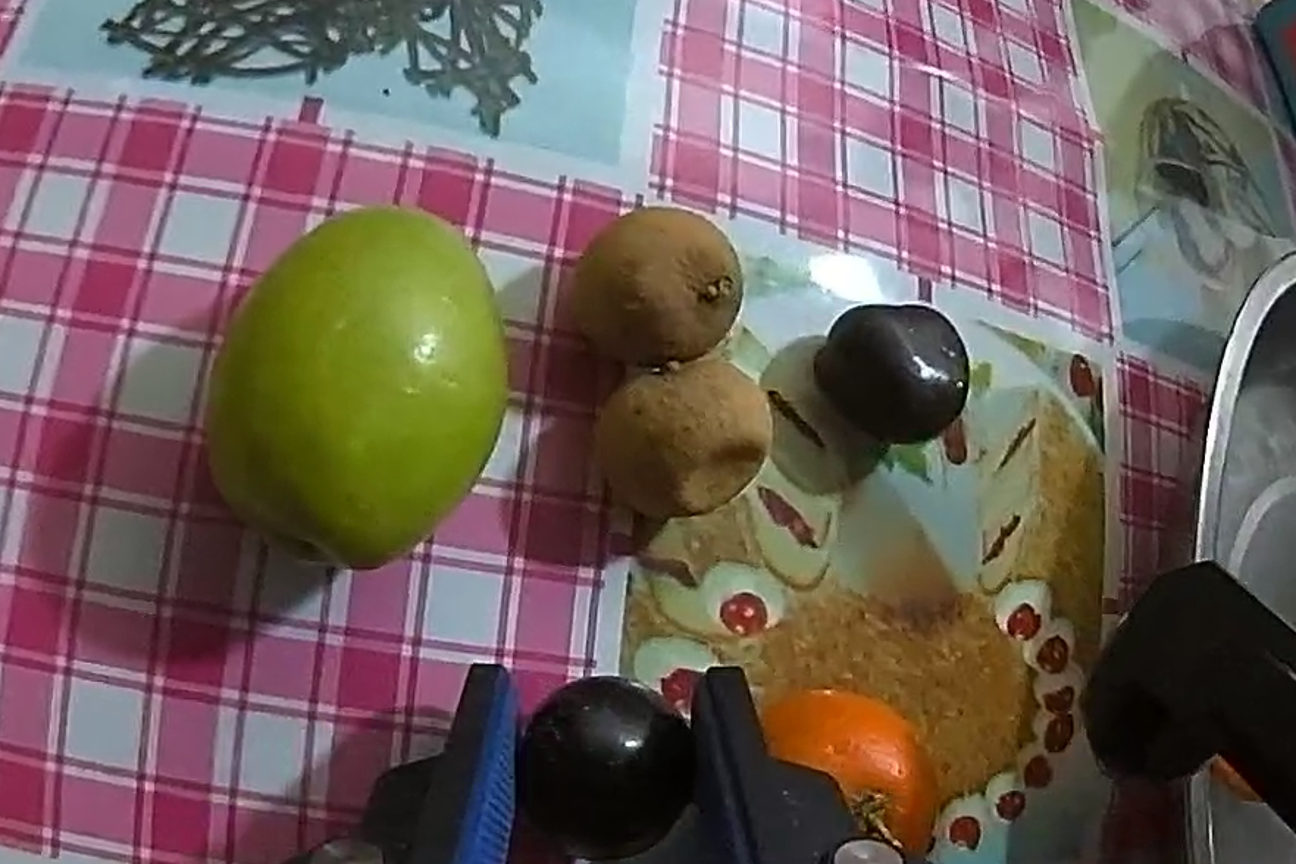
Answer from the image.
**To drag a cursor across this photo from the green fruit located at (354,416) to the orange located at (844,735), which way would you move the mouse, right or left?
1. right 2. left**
1.

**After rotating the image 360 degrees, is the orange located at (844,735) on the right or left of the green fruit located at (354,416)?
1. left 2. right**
2.

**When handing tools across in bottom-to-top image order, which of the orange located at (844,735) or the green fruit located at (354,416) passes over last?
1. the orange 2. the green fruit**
2.

